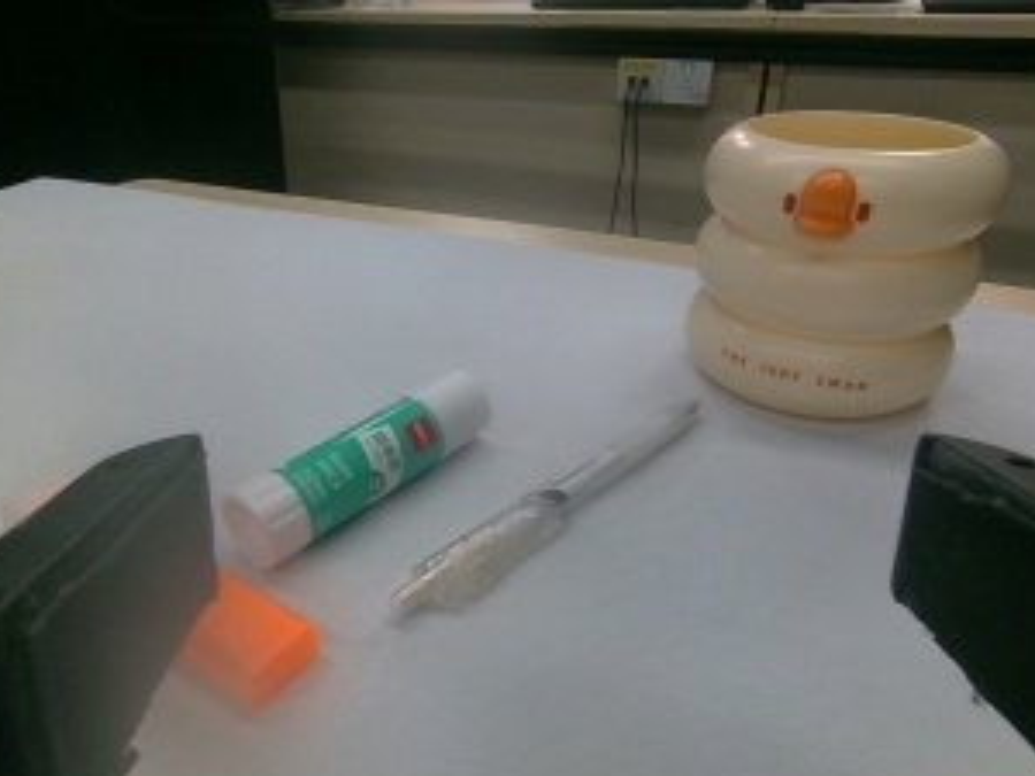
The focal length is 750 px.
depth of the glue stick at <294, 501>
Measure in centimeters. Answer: Close to 21.5 cm.
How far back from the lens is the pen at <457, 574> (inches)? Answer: Looks like 8.5 in.
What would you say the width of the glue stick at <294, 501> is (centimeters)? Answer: 2.2 cm or so.
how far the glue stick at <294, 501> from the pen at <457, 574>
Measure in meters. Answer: Roughly 0.051 m in a straight line.
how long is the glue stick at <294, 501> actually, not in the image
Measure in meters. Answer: around 0.096 m
